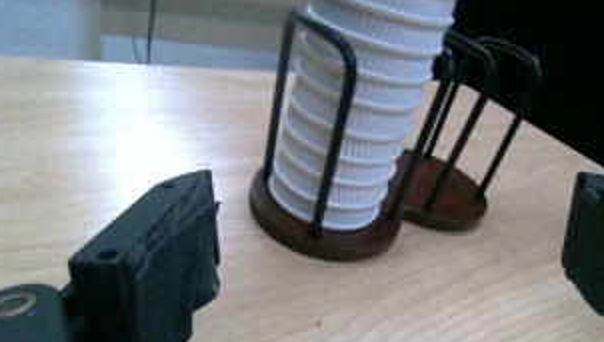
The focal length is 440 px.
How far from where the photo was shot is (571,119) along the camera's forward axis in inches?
44.75

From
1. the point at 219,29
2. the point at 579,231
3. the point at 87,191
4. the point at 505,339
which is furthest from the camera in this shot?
the point at 219,29

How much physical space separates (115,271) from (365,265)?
0.218 meters

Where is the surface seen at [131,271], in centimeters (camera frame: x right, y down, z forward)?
(-2.5, 1.5, 6.7)

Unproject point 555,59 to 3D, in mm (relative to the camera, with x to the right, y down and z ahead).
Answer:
(732, -326, 1194)

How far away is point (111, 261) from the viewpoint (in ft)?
0.217

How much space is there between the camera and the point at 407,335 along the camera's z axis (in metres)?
0.226

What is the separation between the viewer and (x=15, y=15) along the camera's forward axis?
2.290 metres

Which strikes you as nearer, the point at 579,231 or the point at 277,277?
the point at 579,231

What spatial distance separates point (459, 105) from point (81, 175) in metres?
0.492

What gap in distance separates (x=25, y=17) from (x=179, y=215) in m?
2.700

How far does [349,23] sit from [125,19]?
1394 mm

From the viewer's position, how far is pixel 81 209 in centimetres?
26.0

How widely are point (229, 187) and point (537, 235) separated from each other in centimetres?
25.5

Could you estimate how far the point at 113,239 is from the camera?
2.85 inches

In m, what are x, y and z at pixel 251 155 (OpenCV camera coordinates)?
(-0.039, -0.012, 0.354)

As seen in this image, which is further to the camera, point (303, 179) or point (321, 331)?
point (303, 179)

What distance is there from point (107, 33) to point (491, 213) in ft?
4.582

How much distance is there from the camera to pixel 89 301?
69 mm

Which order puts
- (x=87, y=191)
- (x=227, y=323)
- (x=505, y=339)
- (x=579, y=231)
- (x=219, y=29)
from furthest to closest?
(x=219, y=29) > (x=87, y=191) > (x=505, y=339) > (x=227, y=323) > (x=579, y=231)

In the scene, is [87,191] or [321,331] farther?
[87,191]

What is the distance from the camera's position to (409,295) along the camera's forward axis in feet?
0.829

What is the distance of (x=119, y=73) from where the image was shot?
0.430 meters
